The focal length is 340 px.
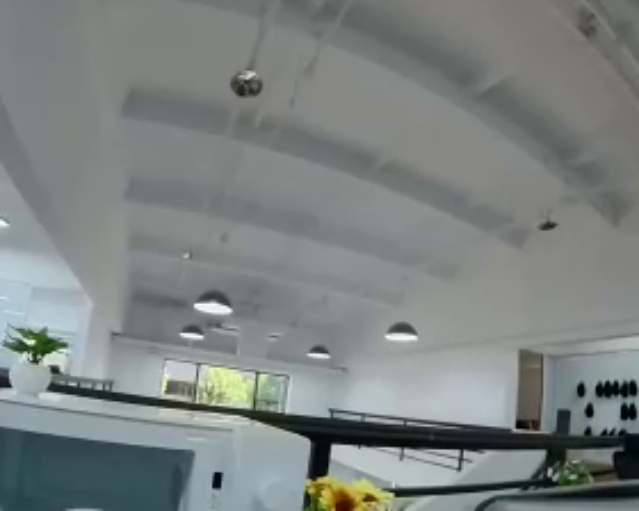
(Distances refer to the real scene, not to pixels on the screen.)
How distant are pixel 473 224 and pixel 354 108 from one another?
2365mm

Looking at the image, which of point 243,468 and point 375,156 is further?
point 375,156

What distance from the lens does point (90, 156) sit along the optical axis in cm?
257.0

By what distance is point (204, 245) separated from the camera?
5.140 metres

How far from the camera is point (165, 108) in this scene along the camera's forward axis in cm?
323.0

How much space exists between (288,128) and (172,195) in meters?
1.776

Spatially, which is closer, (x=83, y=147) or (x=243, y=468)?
(x=243, y=468)

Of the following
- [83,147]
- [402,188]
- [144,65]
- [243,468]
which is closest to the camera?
[243,468]

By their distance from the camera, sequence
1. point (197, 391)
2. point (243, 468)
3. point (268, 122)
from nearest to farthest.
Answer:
point (243, 468) → point (268, 122) → point (197, 391)

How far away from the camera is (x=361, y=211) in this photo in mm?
4794

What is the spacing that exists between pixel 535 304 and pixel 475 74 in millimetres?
3966

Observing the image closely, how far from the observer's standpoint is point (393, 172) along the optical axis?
4.179 m

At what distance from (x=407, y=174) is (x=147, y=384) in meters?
4.879

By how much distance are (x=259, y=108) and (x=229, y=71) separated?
1.412ft

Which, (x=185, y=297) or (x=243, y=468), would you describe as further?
(x=185, y=297)

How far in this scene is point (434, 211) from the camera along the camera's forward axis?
185.19 inches

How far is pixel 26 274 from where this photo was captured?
3.669 metres

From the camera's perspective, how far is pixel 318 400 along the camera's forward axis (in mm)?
5930

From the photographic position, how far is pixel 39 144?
1617mm

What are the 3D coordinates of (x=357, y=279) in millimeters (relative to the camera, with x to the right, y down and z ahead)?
(650, 400, 6102)

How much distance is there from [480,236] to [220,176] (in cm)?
367.9

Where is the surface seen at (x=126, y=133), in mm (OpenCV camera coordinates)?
(-1916, -1389, 3323)

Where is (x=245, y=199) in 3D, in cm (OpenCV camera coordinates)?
(-94.4, -75.5, 457.8)
